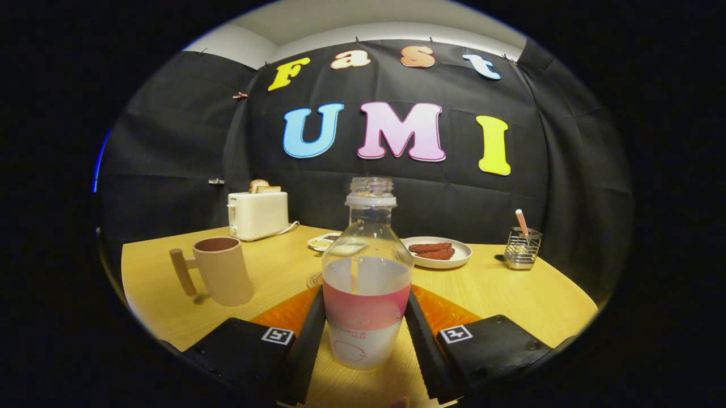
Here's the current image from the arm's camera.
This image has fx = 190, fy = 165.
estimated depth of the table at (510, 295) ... 22 cm
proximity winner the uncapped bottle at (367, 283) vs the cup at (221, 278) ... the uncapped bottle
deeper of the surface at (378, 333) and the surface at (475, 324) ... the surface at (378, 333)
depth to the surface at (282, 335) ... 6 cm
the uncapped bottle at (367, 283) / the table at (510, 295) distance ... 31 cm
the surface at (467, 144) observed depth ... 61 cm
